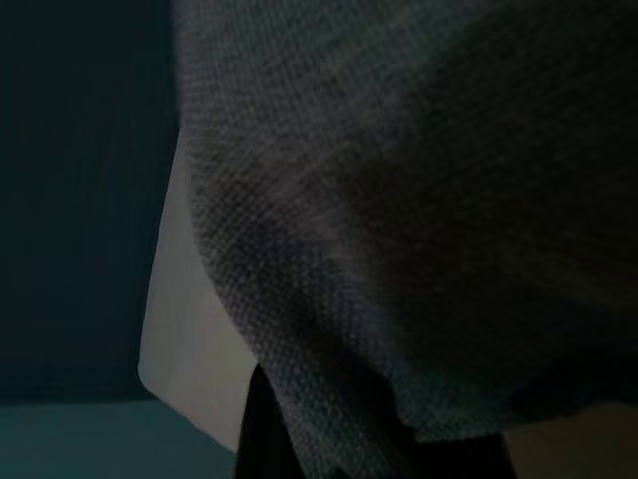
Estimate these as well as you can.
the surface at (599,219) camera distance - 0.063 metres
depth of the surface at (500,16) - 0.065 metres
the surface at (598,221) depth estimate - 0.064 metres
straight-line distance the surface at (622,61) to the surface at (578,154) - 0.015 metres
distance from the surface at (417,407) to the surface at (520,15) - 0.064 metres
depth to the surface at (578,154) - 0.063 metres
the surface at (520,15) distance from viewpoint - 0.064 metres
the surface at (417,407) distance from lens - 0.062 metres
